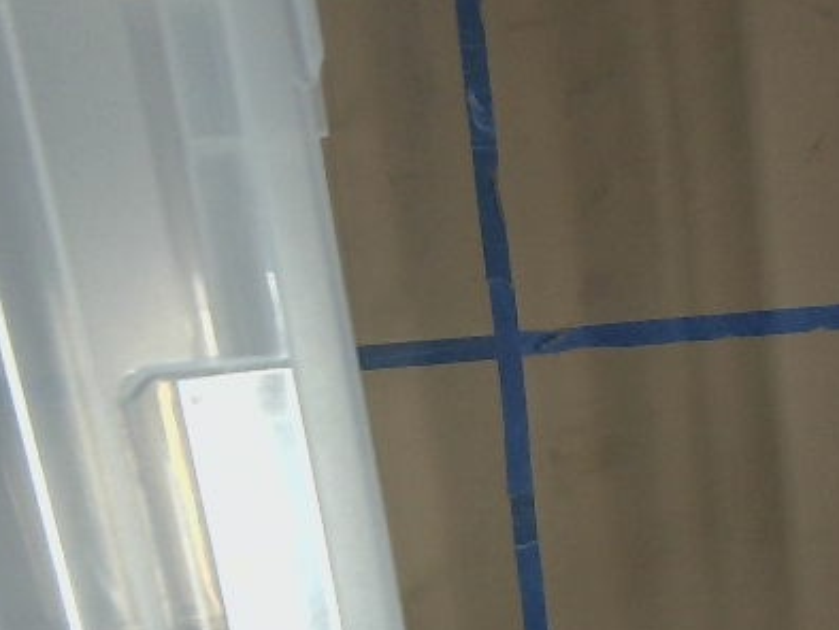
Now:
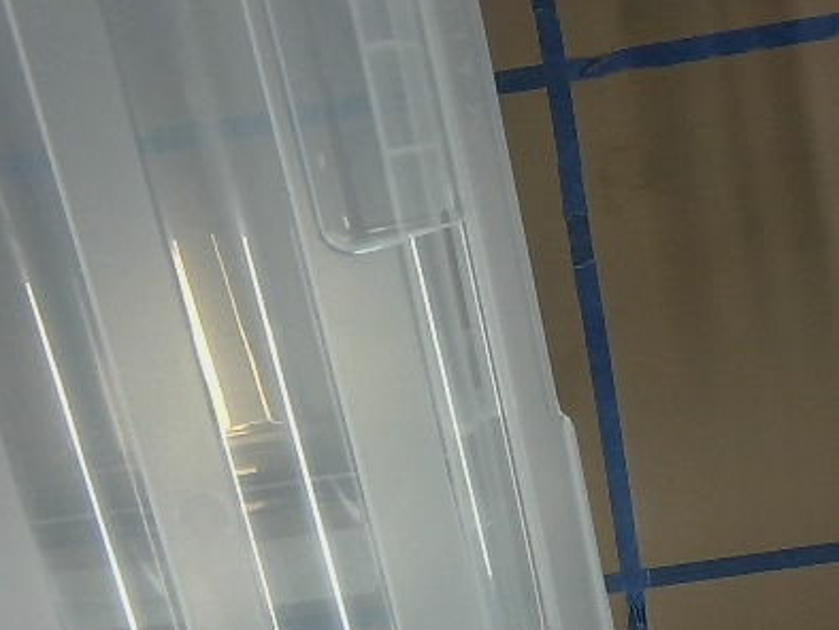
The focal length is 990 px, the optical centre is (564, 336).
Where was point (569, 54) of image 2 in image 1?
[524, 326]
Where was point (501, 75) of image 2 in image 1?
[448, 343]
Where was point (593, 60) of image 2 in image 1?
[549, 335]
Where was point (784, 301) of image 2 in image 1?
[740, 597]
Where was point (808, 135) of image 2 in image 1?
[777, 429]
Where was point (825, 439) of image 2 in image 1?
out of view
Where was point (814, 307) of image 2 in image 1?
[772, 606]
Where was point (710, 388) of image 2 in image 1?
out of view
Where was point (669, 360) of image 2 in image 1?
out of view
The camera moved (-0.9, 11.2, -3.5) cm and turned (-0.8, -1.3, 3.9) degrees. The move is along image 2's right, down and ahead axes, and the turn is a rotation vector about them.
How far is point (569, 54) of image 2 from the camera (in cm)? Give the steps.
In image 1: (524, 326)
Lens distortion: small
Corrected for the turn = (524, 326) rotated by (0.8, 1.3, -3.9) degrees = (545, 314)
Disparity in y = 314 - 54 = 260 px
Pixels from centre = 314 - 336 = -22 px
Depth = (focal length * move down - pixels from centre * move ahead) / disparity = (990 * 11.2 - (-22) * (-3.5)) / 260 = (11088 - 77) / 260 = 11011 / 260 = 42.4 cm
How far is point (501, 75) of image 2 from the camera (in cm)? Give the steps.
In image 1: (448, 343)
Lens distortion: small
Corrected for the turn = (448, 343) rotated by (0.8, 1.3, -3.9) degrees = (471, 336)
Disparity in y = 336 - 75 = 261 px
Pixels from centre = 336 - 336 = 0 px
Depth = (focal length * move down - pixels from centre * move ahead) / disparity = (990 * 11.2 - 0 * (-3.5)) / 261 = (11088 - 0) / 261 = 11088 / 261 = 42.5 cm
